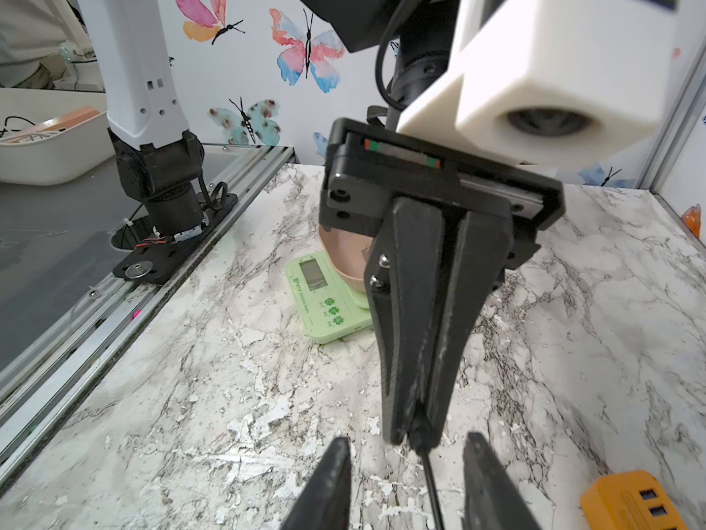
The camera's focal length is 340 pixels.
lateral correction for the scale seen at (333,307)	Left
the scale axial distance ahead of gripper	252 millimetres
